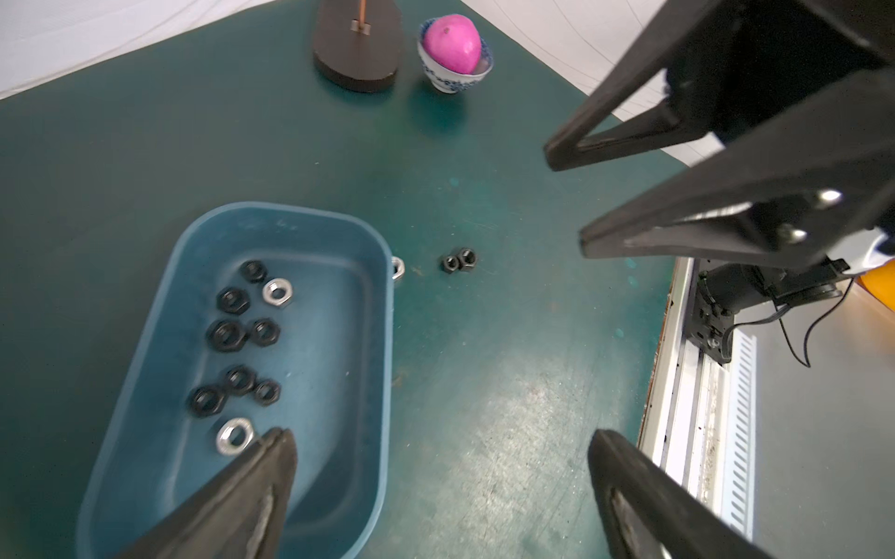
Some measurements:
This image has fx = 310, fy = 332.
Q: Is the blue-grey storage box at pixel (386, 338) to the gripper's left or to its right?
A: Left.
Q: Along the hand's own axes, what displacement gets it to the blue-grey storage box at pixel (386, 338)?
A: Left by 1.8 inches, then down by 2.7 inches, then forward by 5.4 inches.
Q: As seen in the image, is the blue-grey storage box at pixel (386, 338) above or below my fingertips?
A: Above.
